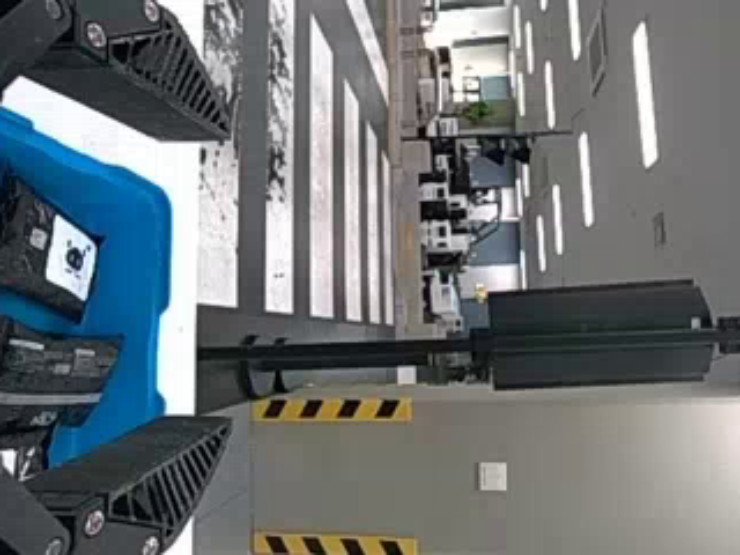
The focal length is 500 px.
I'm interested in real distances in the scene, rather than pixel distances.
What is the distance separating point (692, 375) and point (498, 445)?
99.7cm

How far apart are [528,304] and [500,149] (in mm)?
5538

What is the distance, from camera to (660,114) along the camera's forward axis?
3747 mm

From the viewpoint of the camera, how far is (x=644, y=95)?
3906mm

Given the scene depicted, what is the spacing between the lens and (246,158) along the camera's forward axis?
262.9 cm

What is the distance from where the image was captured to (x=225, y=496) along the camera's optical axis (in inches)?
89.45

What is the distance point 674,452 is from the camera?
2.122 meters

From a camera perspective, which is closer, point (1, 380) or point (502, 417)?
point (1, 380)

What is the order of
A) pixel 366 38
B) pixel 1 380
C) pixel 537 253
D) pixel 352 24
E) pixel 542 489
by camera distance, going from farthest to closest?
pixel 537 253, pixel 366 38, pixel 352 24, pixel 542 489, pixel 1 380

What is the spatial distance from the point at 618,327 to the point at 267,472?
181.6 cm

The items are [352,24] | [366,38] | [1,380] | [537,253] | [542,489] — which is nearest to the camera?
[1,380]

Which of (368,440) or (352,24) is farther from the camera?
(352,24)

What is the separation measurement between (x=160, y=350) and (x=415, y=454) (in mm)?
1967

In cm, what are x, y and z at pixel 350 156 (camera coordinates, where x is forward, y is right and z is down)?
(458.7, -16.8, -110.3)

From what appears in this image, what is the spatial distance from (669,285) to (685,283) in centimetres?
5.4

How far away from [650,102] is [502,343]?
333.8 centimetres

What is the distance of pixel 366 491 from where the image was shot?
2.418m

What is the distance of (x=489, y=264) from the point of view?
696.7 centimetres

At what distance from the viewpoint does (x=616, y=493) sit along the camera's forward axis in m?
2.159

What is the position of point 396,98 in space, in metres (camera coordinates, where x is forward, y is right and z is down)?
(6.482, 0.356, -2.325)

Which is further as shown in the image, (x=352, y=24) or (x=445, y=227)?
(x=445, y=227)

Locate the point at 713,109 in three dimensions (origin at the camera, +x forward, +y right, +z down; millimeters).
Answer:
(3062, 2234, -1094)

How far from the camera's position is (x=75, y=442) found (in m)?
0.481
